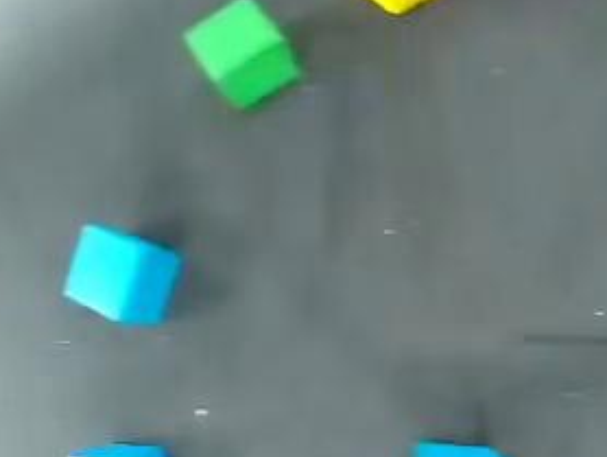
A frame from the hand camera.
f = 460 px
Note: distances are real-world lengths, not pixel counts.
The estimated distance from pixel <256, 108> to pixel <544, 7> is 13.5 cm.
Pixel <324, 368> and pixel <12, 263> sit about 17.3 cm from each other.
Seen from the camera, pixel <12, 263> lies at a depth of 20.9 cm.
